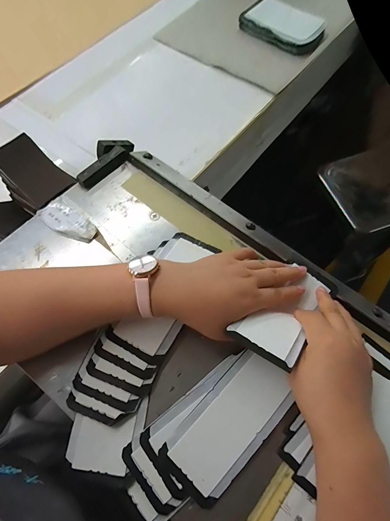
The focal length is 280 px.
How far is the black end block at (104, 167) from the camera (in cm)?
39.8
